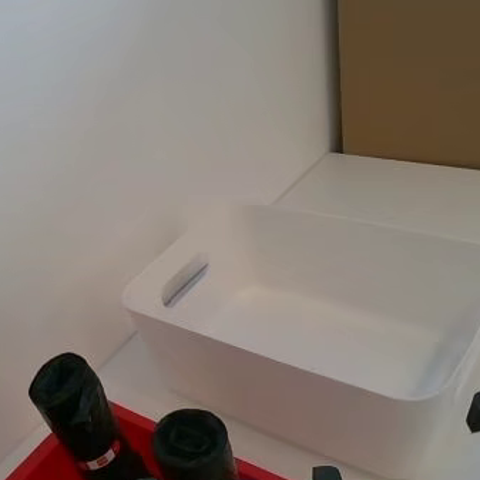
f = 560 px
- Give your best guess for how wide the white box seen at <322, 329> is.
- approximately 21.7 centimeters
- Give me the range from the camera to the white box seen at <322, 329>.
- approximately 59.9 centimeters
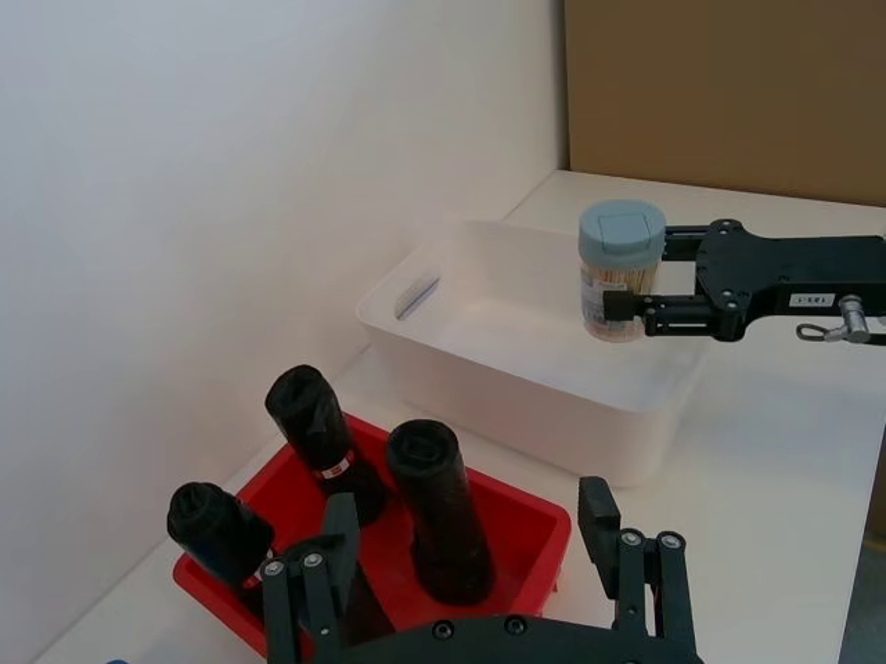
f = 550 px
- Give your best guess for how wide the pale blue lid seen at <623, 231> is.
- approximately 4.8 centimeters
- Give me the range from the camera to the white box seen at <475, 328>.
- approximately 63.9 centimeters
